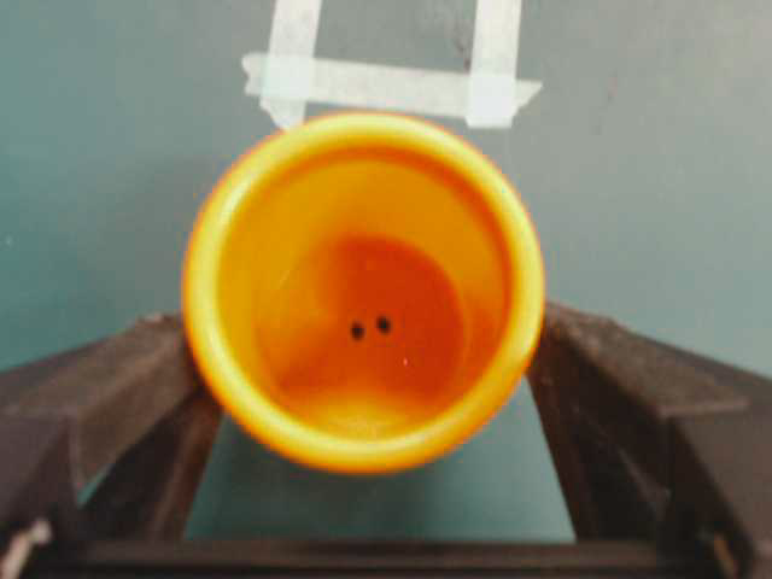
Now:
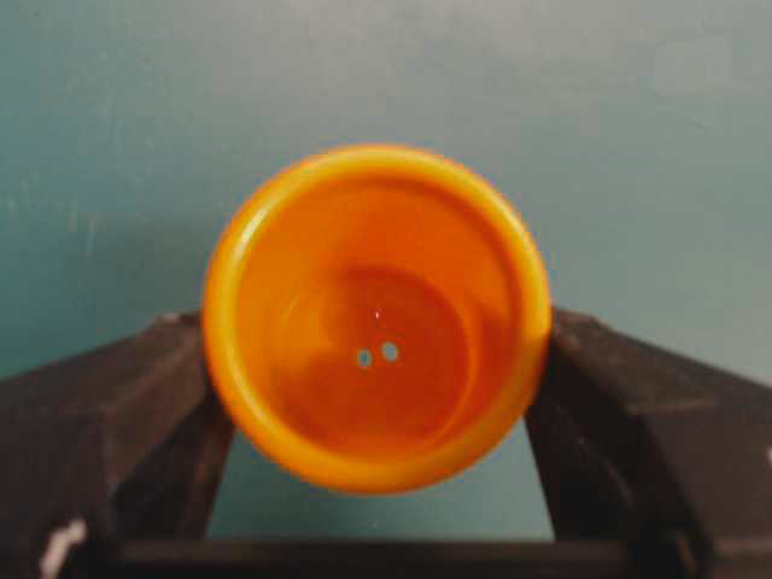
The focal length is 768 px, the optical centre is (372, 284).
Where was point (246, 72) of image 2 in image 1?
out of view
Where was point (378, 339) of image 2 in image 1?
moved
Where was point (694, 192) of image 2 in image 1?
out of view
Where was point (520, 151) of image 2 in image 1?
out of view
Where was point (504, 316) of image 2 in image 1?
moved
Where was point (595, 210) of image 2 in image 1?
out of view
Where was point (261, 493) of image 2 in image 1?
out of view
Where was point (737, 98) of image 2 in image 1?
out of view
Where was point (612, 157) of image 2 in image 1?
out of view
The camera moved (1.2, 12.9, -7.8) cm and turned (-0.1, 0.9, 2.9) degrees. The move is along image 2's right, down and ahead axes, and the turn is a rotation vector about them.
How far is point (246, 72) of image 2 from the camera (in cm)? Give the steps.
Same point in image 1: out of view, so can't triangulate
Depth ≈ 21.9 cm
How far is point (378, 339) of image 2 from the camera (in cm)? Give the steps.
Same point in image 1: it moved, so can't triangulate
Depth ≈ 16.2 cm
